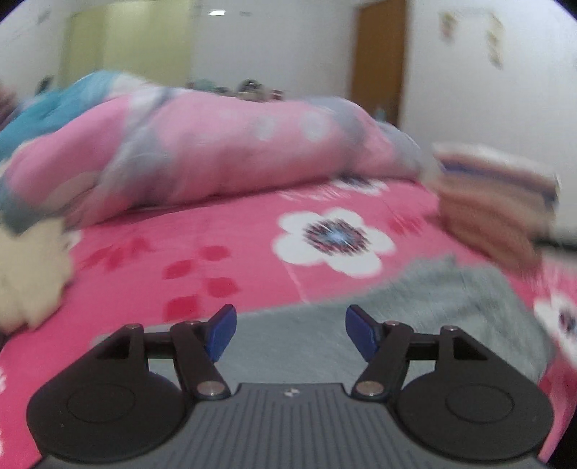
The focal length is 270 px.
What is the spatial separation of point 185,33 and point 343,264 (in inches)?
82.28

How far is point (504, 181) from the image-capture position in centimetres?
40.7

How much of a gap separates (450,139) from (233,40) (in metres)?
1.977

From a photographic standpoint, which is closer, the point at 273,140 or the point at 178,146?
the point at 178,146

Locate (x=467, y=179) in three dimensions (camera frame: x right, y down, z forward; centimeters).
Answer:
(39.3, -15.3, 49.1)

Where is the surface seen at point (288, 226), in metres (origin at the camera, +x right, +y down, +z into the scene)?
(-0.006, -0.042, 0.524)

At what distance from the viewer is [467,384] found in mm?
54

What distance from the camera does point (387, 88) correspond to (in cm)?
184.6

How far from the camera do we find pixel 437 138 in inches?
59.95

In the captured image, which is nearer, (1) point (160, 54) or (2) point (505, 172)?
(2) point (505, 172)

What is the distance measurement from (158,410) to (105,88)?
0.753 m

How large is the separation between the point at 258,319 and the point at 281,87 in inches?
99.34

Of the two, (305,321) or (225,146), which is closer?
(305,321)

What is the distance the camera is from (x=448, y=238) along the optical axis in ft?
1.868

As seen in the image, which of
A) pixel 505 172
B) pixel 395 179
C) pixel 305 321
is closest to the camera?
pixel 305 321

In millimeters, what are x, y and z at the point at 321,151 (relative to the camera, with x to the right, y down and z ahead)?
(83, -264, 701)

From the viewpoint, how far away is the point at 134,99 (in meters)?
0.438

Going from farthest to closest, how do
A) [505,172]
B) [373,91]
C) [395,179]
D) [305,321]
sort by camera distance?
1. [373,91]
2. [395,179]
3. [505,172]
4. [305,321]

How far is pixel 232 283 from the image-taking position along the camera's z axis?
1.204ft

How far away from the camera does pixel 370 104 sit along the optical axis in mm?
2097

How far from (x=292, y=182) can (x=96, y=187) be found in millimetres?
489

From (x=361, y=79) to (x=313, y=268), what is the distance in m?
2.460

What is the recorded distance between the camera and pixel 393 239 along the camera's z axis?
529mm
